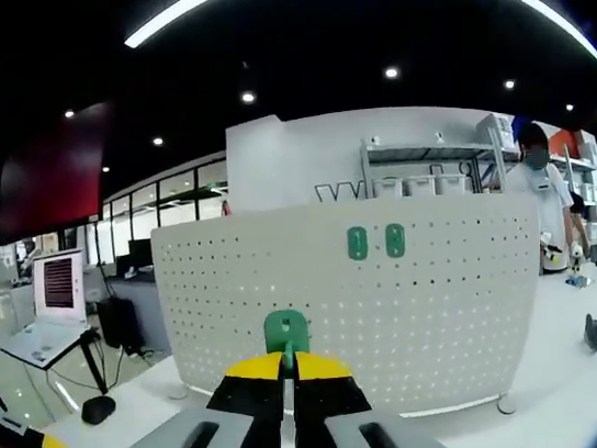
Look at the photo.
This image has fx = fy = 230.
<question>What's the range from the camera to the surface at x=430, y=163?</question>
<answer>240.9 cm</answer>
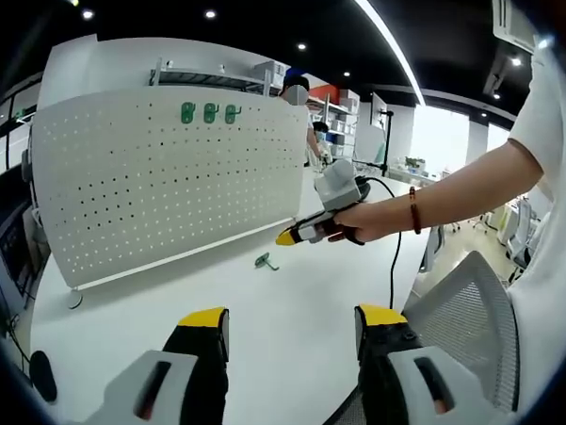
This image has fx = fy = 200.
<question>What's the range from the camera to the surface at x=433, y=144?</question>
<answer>396.8 cm</answer>
